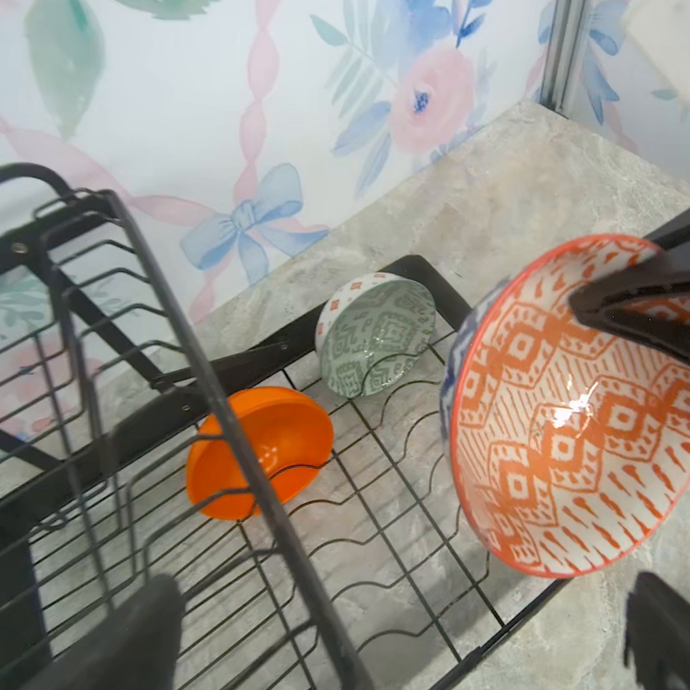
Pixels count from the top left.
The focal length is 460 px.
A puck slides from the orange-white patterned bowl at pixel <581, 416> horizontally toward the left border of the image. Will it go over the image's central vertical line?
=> yes
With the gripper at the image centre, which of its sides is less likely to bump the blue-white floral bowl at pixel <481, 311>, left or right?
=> left
